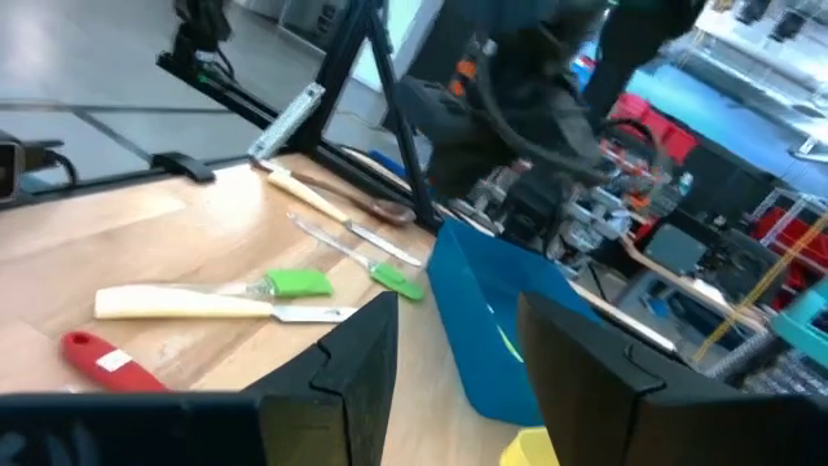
Query: What advance is still needed to bring the fingertips level with the red spoon?
Result: That'd be 9 centimetres.
Query: Which direction, up or down in its own view, must the hand go to point right at the red spoon?
Result: The answer is down.
Query: Determine the left-right offset of the red spoon from the fingertips.
Result: 19 centimetres to the left, roughly.
